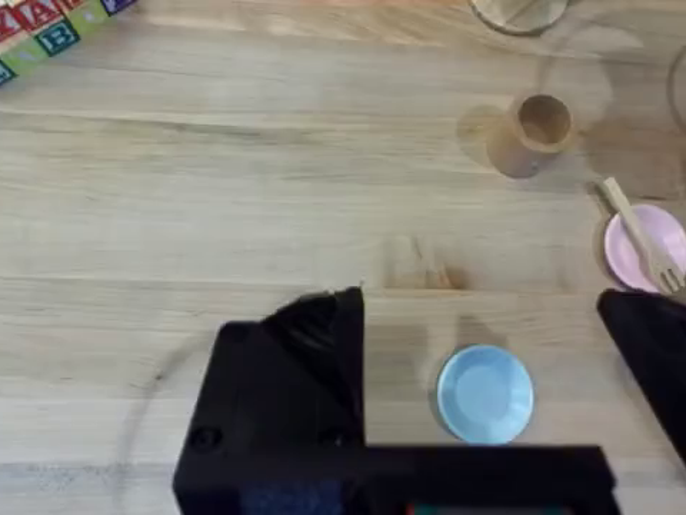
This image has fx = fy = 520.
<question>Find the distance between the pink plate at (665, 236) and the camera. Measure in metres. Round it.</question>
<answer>0.45 m.</answer>
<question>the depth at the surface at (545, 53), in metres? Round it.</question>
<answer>0.49 m.</answer>
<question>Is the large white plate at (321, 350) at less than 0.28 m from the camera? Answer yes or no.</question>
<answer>No large white plate in view, so I can't say.</answer>
